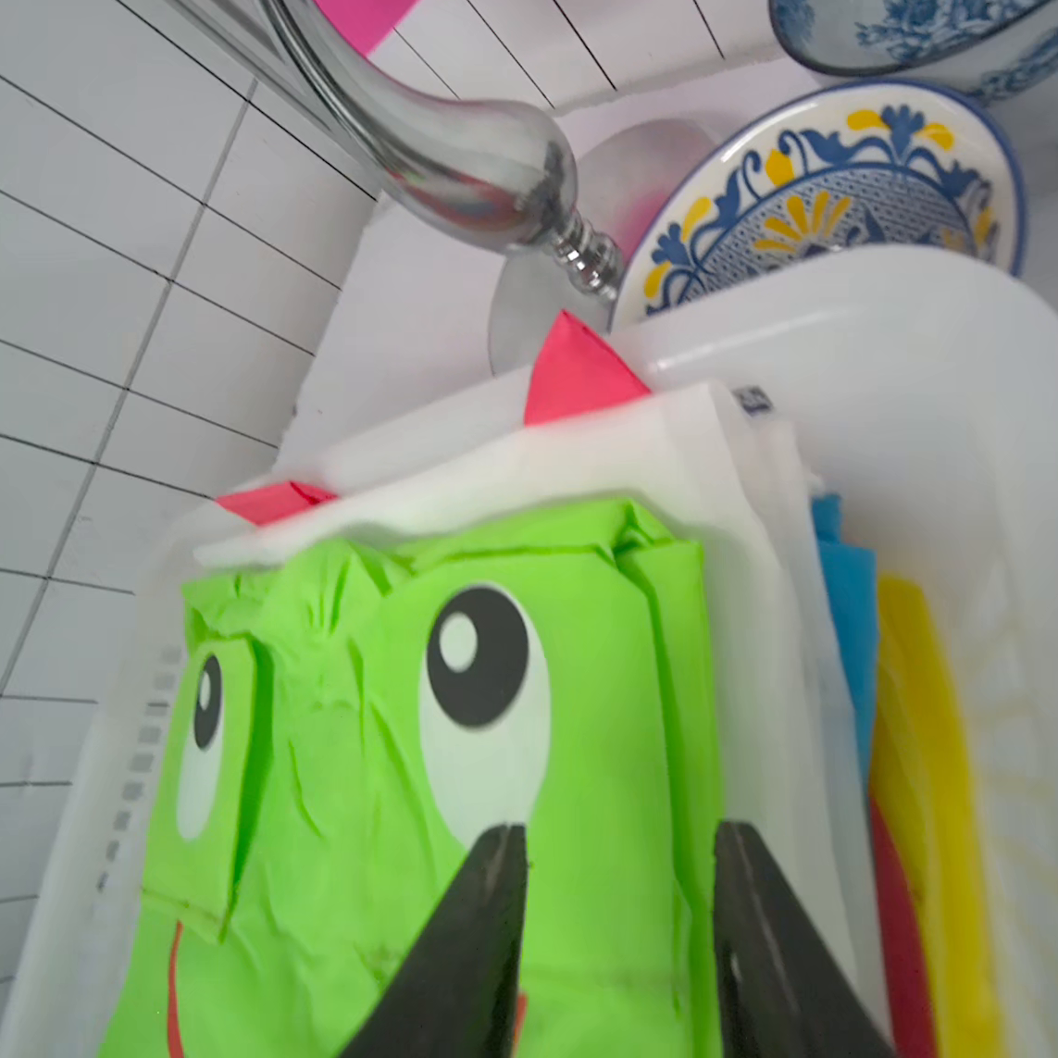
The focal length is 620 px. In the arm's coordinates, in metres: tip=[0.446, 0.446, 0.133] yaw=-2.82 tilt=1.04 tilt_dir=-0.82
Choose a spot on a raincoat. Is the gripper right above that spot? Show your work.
Raincoat: pixel (349, 765)
Where the gripper would land: (681, 854)
Error right in the image ~ -0.098 m
Error up in the image ~ 0.016 m
Image right, in the arm's axes = (cos(yaw), sin(yaw)) = (cos(-2.82), sin(-2.82)) = (-0.949, -0.316)
Image up, in the arm's axes = (-sin(yaw), cos(yaw)) = (0.316, -0.949)
Move = error right * image right + error up * image up = -0.098 * (-0.949, -0.316) + 0.016 * (0.316, -0.949) = (0.098, 0.016) m
New position = tip + move = (0.446, 0.446) + (0.098, 0.016) = (0.544, 0.462) m
Distance to move = sqrt(0.098**2 + 0.016**2) = 0.099 m
Lined up (within 0.02 m)? 0.099 >= 0.02, so no
